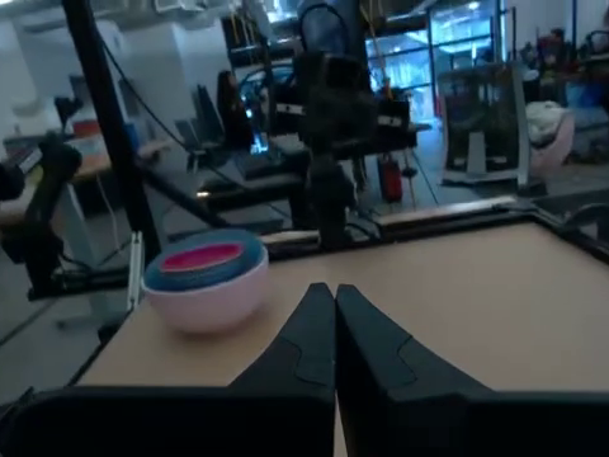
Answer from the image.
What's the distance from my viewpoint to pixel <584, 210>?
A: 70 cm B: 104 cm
A
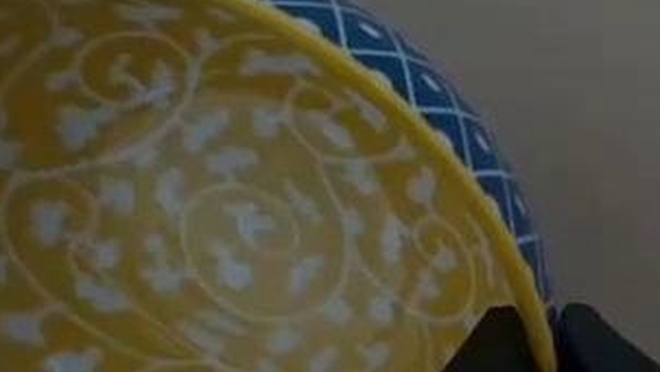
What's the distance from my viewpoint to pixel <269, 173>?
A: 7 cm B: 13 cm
B
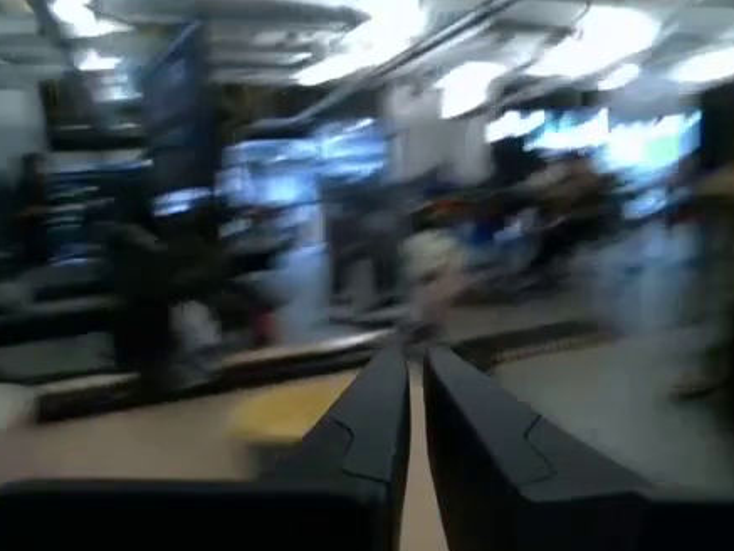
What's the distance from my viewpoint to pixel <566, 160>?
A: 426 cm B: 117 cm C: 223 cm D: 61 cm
A
